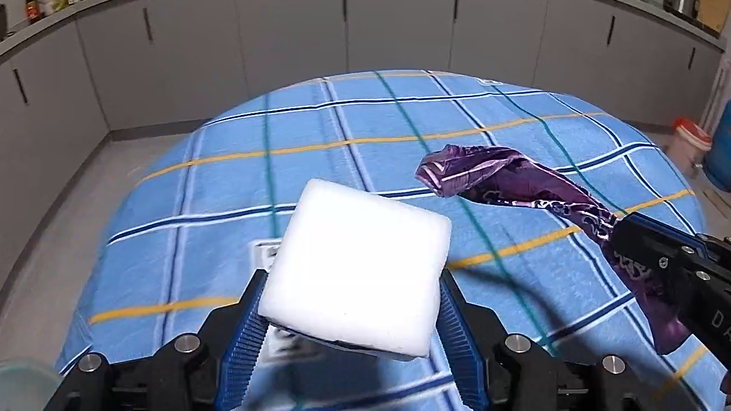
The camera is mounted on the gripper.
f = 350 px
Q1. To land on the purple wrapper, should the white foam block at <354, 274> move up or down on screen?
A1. Up

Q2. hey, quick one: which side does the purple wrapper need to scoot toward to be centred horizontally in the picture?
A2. Left

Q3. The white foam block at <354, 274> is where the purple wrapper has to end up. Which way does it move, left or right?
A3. Left

